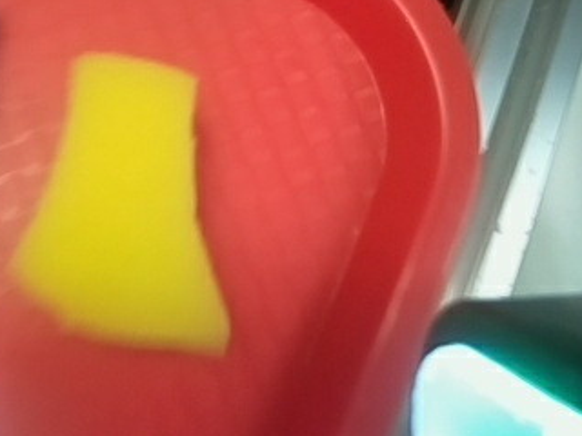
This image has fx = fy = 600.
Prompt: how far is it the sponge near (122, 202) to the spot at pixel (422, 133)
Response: Somewhere around 0.075 meters.

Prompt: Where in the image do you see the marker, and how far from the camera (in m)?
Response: There isn't a marker in this view.

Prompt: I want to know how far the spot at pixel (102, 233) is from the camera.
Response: Maybe 0.115 meters.

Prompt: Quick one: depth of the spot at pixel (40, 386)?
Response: About 0.132 meters from the camera.

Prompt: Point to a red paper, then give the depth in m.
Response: There isn't a red paper in this view.

